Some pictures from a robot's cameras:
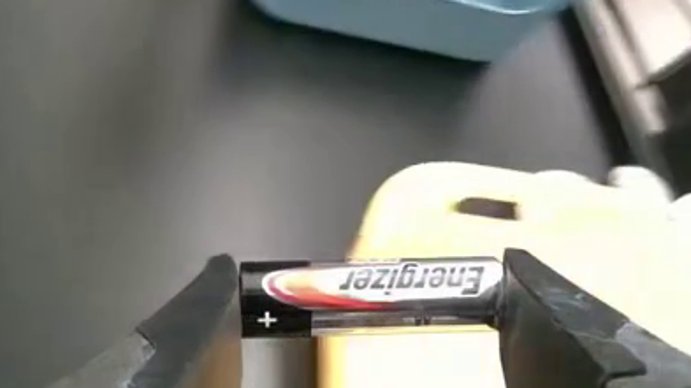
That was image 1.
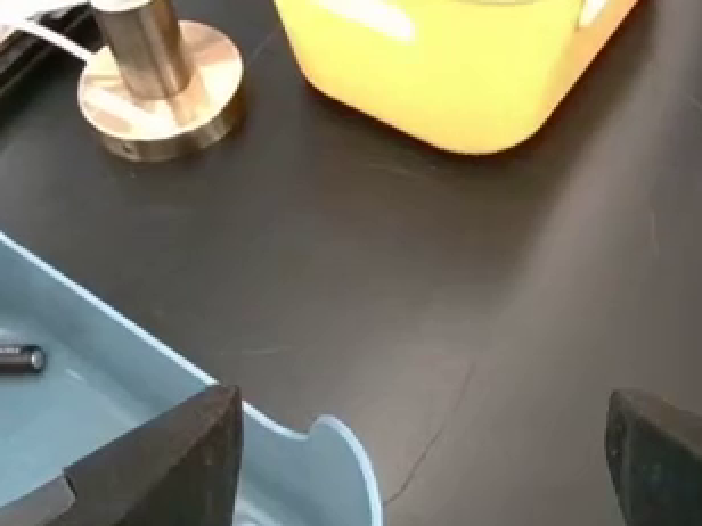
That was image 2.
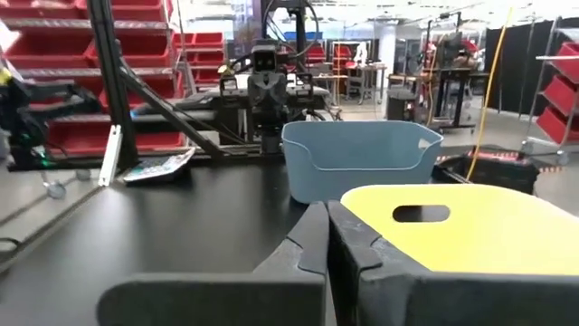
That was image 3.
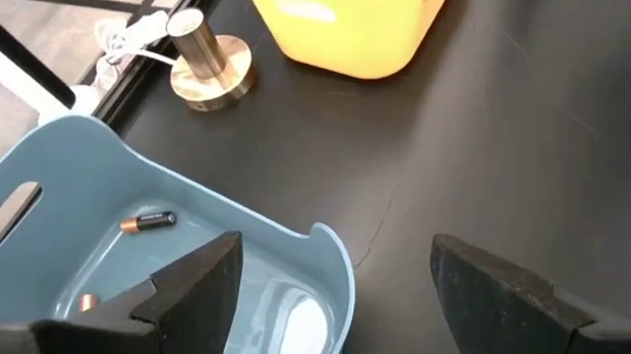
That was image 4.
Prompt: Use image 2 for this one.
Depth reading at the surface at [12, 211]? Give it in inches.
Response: The estimated depth of the surface at [12, 211] from the camera is 17.4 inches.

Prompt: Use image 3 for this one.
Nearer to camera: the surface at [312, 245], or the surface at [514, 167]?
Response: Of the surface at [514, 167] and the surface at [312, 245], the one nearer the lens is the surface at [312, 245].

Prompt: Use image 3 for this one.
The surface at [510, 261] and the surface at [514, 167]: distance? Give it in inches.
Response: The direct distance between the surface at [510, 261] and the surface at [514, 167] works out to 83.6 inches.

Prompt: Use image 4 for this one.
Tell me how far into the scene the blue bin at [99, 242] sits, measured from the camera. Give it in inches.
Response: The camera is separated from the blue bin at [99, 242] by 14.5 inches.

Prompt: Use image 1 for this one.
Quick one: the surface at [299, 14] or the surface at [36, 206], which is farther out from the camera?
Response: For the surface at [36, 206] versus the surface at [299, 14], the deeper object is the surface at [299, 14].

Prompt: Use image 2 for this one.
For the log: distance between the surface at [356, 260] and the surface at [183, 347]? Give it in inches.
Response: The direct distance between the surface at [356, 260] and the surface at [183, 347] works out to 4.0 inches.

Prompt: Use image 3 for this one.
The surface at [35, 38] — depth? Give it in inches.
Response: Measured from the camera, the surface at [35, 38] is 94.2 inches away.

